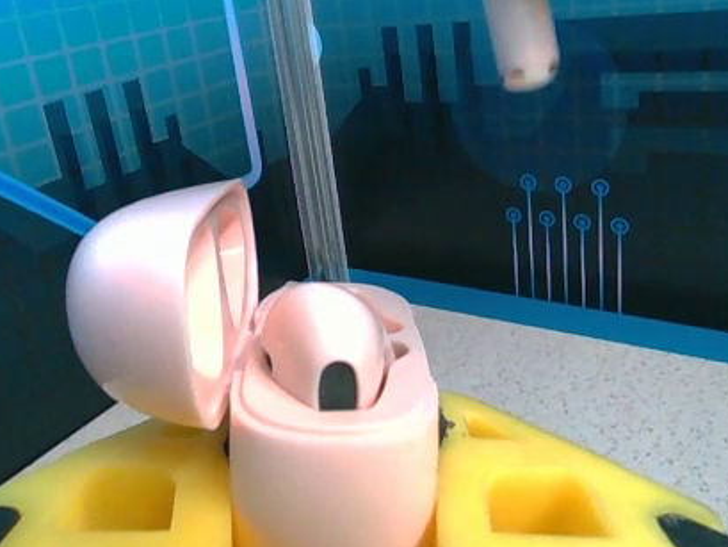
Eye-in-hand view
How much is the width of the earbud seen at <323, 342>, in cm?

1.2 cm or so.

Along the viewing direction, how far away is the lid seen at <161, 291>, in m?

It's roughly 0.060 m from the lens.

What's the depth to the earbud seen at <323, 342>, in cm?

It's 6.1 cm away.

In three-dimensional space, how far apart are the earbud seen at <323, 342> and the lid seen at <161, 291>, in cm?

They're about 1.5 cm apart.

